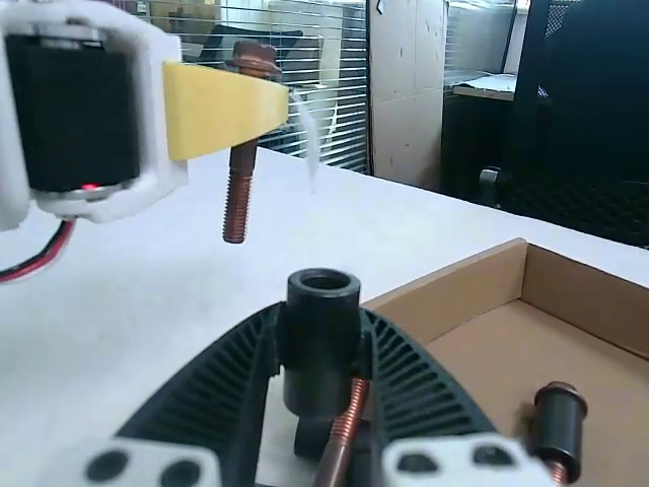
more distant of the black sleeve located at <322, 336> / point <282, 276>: point <282, 276>
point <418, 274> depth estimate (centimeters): 32
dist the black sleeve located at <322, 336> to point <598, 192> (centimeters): 70
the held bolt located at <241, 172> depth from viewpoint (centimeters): 17
